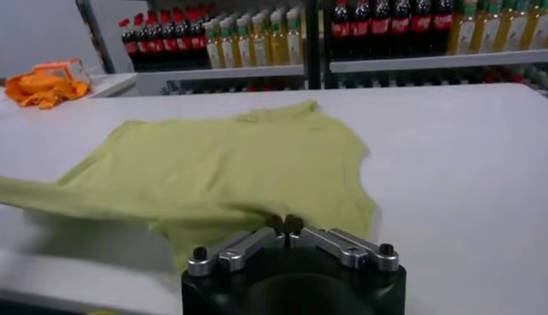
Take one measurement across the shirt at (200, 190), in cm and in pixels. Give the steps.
True span ~ 41.7 cm
Endpoints: (35, 209), (359, 172)
Apparent span = sqrt((359 - 35)**2 + (209 - 172)**2) = 326 px
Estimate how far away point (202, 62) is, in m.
1.295
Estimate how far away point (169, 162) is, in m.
0.495
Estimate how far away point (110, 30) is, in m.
1.905
